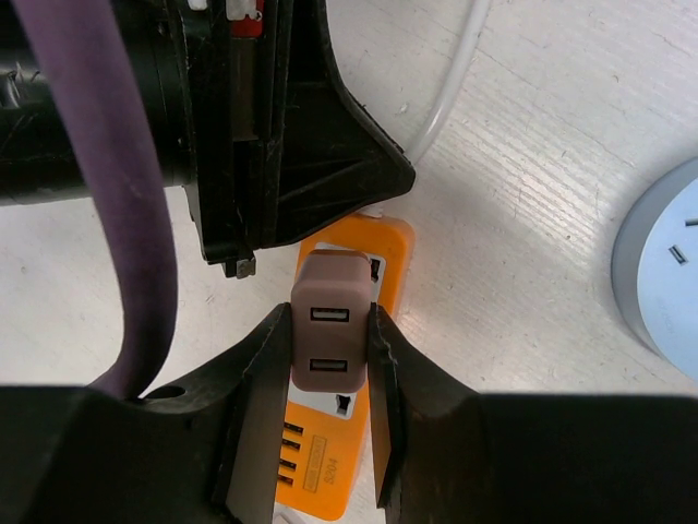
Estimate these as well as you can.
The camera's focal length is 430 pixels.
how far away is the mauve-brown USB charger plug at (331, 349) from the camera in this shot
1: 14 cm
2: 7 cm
1
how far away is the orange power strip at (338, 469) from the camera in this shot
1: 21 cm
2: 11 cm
1
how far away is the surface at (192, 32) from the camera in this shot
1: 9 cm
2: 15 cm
1
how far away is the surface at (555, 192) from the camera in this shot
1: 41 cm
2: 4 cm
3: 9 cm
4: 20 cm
4
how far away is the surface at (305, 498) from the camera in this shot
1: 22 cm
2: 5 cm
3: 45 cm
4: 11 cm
1
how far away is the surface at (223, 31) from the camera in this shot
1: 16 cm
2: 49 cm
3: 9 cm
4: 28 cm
3
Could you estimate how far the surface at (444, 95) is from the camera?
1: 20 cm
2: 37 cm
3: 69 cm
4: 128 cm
1
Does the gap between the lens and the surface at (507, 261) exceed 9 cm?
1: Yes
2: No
1
